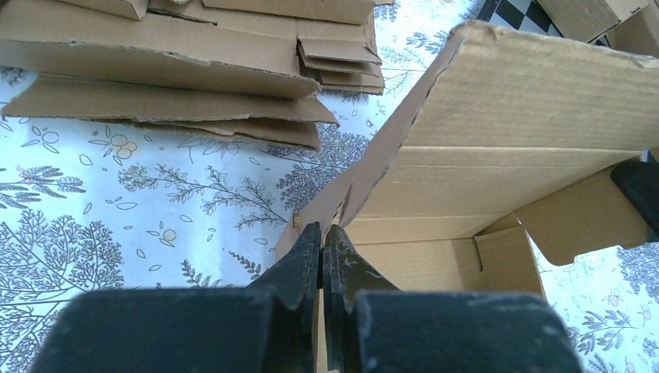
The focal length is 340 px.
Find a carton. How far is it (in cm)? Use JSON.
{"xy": [225, 116], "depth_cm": 18.6}
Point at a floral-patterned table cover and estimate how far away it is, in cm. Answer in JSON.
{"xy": [138, 209], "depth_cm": 21.1}
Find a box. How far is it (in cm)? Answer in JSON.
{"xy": [582, 19], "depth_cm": 38.6}
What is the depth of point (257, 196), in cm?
24.0
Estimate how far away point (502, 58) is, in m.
0.10
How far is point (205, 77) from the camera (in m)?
0.19
